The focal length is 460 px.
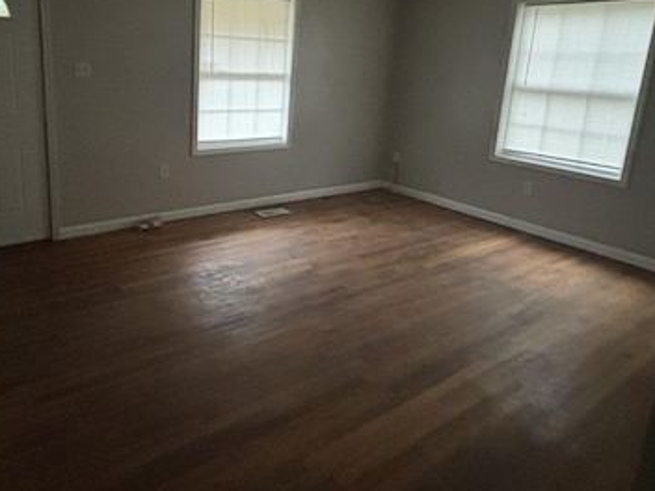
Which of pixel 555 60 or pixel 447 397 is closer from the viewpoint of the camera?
pixel 447 397

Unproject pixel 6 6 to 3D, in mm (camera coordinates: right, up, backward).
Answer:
(-2163, 1599, -2543)

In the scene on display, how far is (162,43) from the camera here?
3347mm

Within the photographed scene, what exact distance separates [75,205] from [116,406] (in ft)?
6.75

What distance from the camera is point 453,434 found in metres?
2.10

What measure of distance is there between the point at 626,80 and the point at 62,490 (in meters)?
4.47

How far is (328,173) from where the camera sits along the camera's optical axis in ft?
17.1

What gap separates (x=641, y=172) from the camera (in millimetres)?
3993

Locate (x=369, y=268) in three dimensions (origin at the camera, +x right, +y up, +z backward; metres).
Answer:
(0.25, -0.13, -3.51)

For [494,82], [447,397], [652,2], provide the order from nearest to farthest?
[447,397] < [652,2] < [494,82]

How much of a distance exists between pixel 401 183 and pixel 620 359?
316 cm

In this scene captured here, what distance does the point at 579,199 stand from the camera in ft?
14.2

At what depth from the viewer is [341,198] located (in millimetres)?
5250

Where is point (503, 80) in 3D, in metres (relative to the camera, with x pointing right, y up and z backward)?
(1.60, 1.59, -4.51)

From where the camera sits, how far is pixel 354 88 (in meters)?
5.03

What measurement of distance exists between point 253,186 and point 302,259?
4.38 feet

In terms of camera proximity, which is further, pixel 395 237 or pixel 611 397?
pixel 395 237

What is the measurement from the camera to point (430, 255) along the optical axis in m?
3.89

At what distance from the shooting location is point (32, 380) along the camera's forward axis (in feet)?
6.40

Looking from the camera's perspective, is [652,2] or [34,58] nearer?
[34,58]

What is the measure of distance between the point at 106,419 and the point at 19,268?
5.35ft

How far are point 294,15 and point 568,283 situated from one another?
318 cm

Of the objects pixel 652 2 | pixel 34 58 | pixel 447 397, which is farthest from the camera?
pixel 652 2
